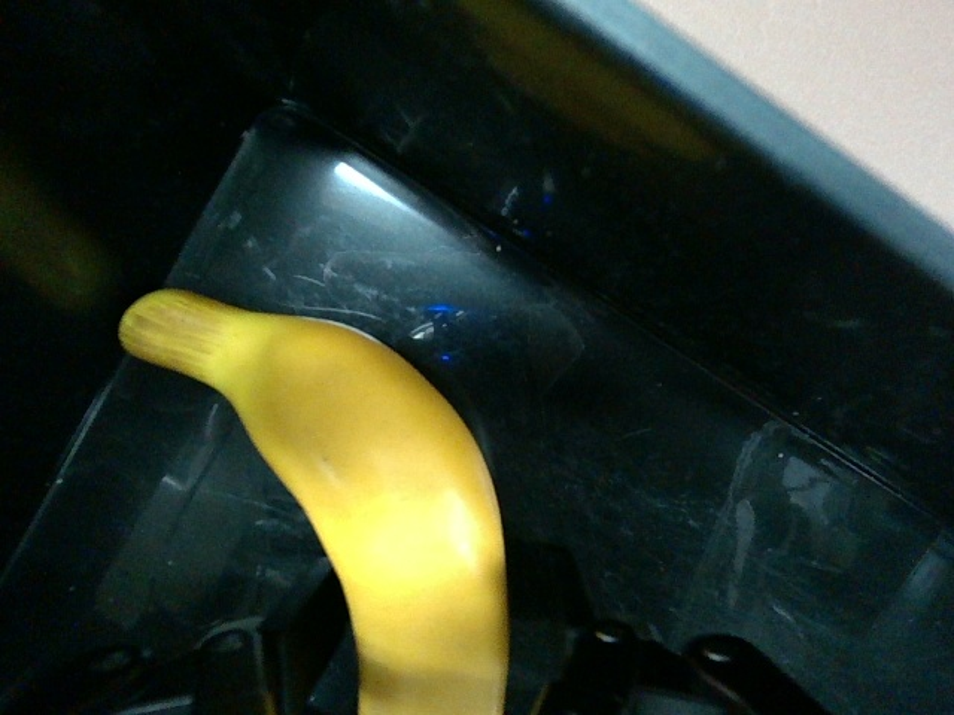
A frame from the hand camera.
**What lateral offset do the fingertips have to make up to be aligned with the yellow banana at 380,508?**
10 millimeters to the left

